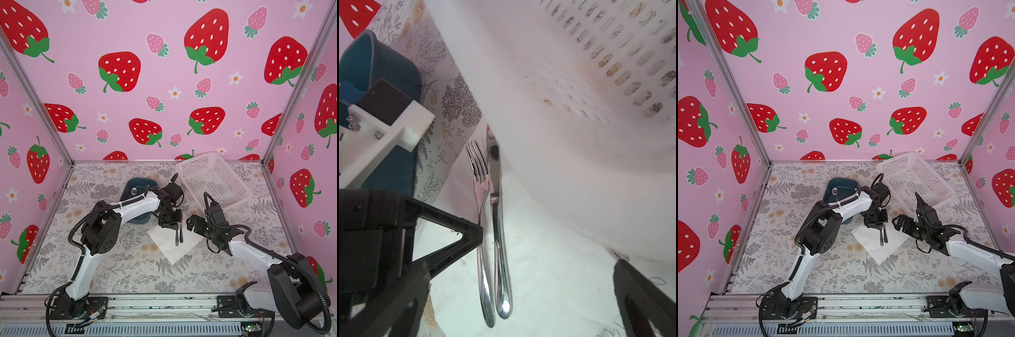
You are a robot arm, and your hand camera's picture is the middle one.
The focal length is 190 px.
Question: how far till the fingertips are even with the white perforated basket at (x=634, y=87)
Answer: 7.3 cm in the pointing direction.

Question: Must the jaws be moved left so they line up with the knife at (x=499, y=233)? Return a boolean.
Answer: True

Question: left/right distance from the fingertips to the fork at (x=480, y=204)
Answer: Estimate: 4.1 cm left.

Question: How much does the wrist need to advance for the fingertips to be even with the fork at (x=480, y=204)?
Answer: Close to 9.6 cm.

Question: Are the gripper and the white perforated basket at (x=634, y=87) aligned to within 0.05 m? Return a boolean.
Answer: False

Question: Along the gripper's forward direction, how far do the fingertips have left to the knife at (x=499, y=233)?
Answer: Looks like 7.0 cm.

